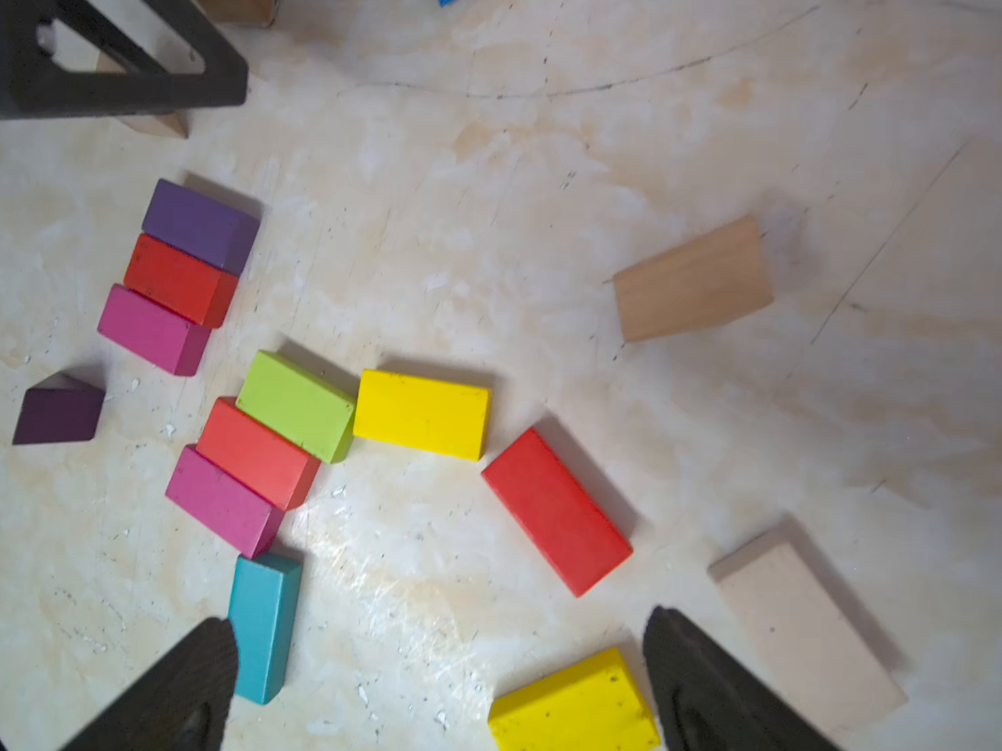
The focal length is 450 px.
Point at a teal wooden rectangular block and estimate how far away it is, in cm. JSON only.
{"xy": [263, 625], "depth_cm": 22.0}
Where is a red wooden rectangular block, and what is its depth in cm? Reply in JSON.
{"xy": [557, 513], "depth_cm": 18.8}
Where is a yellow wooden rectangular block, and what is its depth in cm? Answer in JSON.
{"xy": [575, 719], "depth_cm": 18.2}
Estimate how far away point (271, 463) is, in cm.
22.4
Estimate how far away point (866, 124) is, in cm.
18.0
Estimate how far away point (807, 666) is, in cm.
16.4
